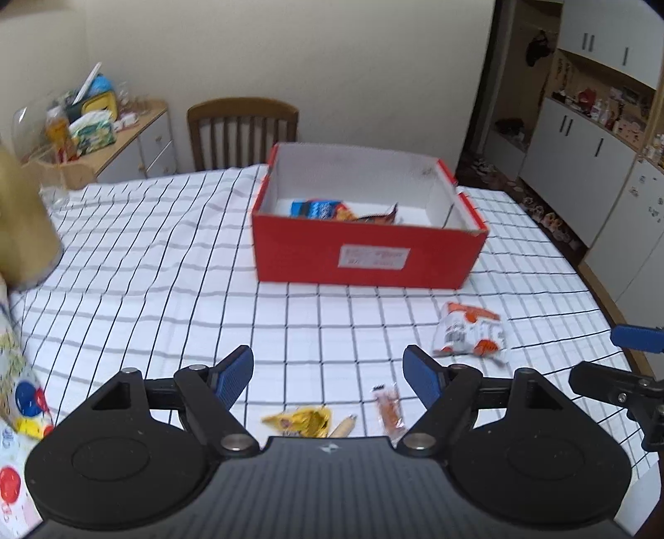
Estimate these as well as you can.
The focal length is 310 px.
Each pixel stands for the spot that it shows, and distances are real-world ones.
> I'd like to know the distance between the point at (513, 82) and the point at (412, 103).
around 83.8 inches
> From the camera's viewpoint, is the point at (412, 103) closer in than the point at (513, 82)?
yes
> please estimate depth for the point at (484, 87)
around 94.3 inches
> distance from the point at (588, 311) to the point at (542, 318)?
around 5.4 inches
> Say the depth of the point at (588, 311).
around 15.9 inches
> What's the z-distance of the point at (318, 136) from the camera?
around 46.8 inches
